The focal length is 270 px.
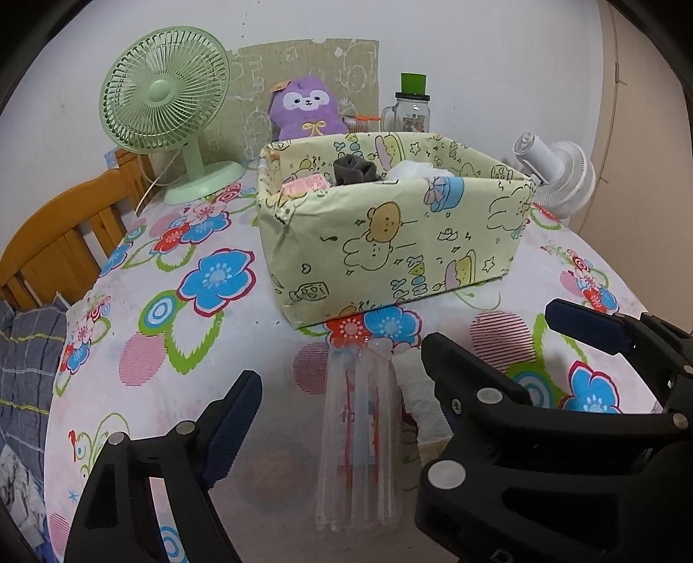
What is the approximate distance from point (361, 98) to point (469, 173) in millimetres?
461

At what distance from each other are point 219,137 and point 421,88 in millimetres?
445

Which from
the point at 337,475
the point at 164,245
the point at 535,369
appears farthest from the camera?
the point at 164,245

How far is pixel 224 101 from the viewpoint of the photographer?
1.340 ft

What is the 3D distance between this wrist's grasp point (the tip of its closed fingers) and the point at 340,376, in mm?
34

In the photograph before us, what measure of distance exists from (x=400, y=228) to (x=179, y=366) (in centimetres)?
18.0

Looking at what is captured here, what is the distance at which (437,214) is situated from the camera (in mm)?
144

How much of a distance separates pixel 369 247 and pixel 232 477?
153 millimetres

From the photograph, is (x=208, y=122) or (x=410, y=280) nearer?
(x=410, y=280)

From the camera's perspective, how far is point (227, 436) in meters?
0.07

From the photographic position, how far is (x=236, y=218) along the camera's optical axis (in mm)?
314

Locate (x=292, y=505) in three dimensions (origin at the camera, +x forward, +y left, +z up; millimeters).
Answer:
(107, 29, -106)

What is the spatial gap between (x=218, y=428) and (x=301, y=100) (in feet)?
1.77

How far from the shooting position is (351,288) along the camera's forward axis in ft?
0.54

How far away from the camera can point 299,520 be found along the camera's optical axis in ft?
0.33

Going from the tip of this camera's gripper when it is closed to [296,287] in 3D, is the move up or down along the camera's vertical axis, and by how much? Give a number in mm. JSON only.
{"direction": "up", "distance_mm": 43}

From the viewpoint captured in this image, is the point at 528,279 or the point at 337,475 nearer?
the point at 337,475

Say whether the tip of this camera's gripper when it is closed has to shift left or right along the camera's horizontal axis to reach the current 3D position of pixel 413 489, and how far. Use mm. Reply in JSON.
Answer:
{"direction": "right", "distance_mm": 34}

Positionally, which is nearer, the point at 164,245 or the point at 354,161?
the point at 354,161

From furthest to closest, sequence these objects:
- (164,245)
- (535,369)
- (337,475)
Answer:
(164,245), (535,369), (337,475)

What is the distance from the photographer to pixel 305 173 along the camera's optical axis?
0.24 meters

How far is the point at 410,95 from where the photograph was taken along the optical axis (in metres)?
0.39

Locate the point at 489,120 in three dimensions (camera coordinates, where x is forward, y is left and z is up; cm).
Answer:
(58.3, -42.4, 55.1)

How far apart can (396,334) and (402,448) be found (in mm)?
80

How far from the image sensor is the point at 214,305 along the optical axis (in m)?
0.21

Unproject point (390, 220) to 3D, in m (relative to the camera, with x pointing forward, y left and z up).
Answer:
(0.135, -0.022, 0.043)

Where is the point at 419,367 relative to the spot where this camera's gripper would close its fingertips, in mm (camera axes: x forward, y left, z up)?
(13, -40, -2)
